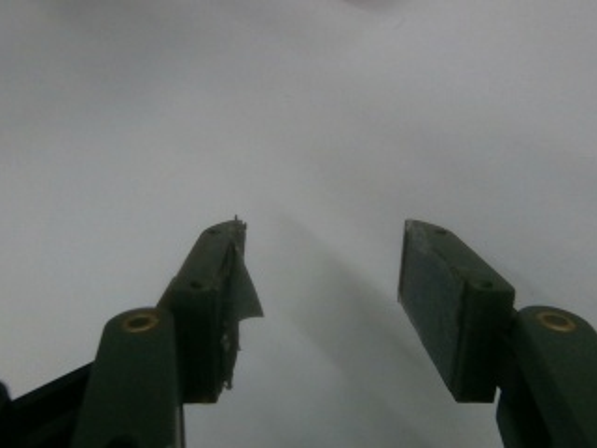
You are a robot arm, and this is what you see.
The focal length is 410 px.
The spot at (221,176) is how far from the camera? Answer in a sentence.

From where the picture was taken, the spot at (221,176) is about 0.156 m away.

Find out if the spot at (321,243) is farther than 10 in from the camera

No

